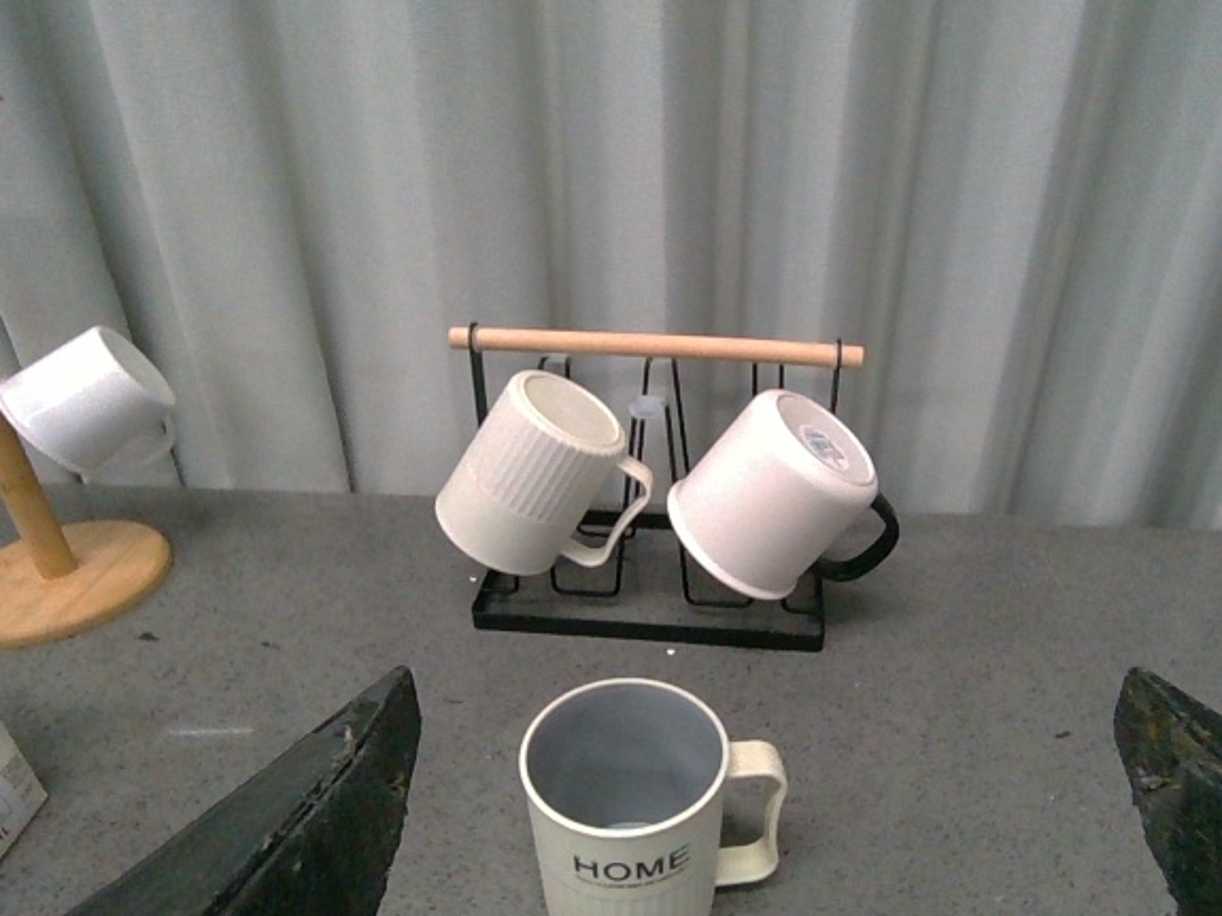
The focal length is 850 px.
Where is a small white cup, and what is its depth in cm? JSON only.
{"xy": [92, 402], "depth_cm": 51.0}
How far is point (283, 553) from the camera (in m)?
0.627
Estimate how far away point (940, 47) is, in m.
0.554
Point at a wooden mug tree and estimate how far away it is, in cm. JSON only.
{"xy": [69, 579], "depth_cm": 57.8}
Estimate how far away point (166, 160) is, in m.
0.549
